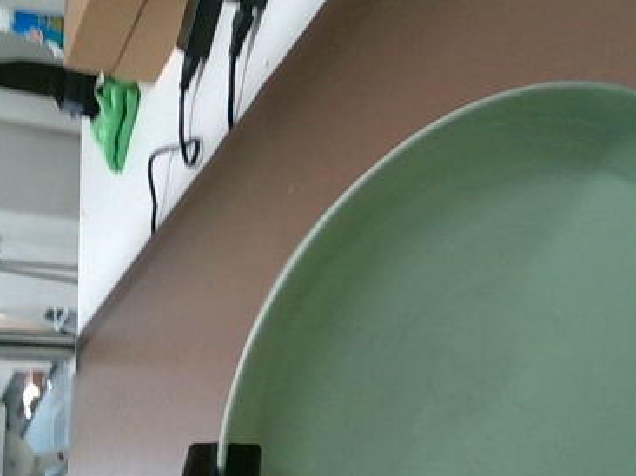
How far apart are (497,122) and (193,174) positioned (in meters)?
0.649

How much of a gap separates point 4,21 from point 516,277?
4.196ft

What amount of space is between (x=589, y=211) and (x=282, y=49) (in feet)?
1.610

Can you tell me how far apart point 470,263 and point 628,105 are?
47mm

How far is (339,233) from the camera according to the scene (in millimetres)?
145

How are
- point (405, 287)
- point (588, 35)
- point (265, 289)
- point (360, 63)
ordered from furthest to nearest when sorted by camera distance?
1. point (265, 289)
2. point (360, 63)
3. point (588, 35)
4. point (405, 287)

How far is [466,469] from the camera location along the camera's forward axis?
0.165 m

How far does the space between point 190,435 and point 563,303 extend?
0.589 m

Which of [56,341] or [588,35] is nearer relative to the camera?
[588,35]

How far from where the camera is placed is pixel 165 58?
2.936ft

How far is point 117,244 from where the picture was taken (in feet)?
3.336

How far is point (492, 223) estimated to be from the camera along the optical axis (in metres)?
0.155

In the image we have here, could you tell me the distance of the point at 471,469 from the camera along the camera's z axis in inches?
6.50

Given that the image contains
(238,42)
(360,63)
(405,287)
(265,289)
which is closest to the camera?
(405,287)

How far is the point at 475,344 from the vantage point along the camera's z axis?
160mm

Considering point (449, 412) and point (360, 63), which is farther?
point (360, 63)

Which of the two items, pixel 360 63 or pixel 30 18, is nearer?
pixel 360 63

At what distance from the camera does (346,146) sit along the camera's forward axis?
495mm

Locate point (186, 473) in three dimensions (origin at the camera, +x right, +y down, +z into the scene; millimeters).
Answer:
(-29, 51, 145)

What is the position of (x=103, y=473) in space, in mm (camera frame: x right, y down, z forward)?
(-307, 337, 943)

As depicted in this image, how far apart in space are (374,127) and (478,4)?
0.358 ft

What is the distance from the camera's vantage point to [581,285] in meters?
0.160

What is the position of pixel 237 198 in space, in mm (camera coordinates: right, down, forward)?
(-79, -38, 651)
